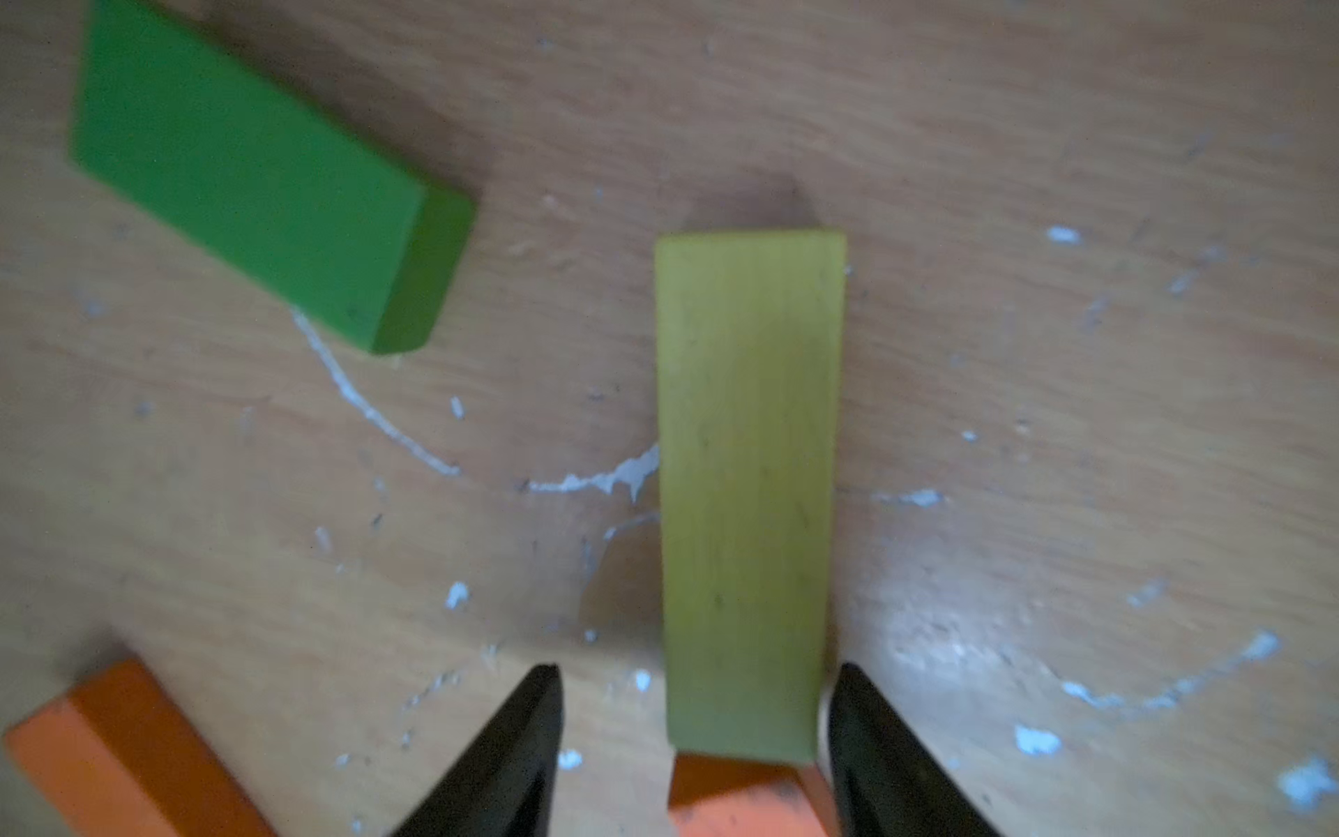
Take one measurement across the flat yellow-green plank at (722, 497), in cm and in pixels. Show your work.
Actual span: about 2.7 cm
Edge pixels: (660, 497), (833, 497)
Apparent span = 833 - 660 = 173 px
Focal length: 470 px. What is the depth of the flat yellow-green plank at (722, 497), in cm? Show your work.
Distance from the camera = focal length * actual span / apparent span = 470 * 2.7 / 173 = 7.3 cm
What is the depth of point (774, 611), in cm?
8.0
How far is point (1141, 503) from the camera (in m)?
0.08
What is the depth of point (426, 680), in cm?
10.9
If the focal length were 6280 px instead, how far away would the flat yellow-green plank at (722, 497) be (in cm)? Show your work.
Distance from the camera = focal length * actual span / apparent span = 6280 * 2.7 / 173 = 98.0 cm
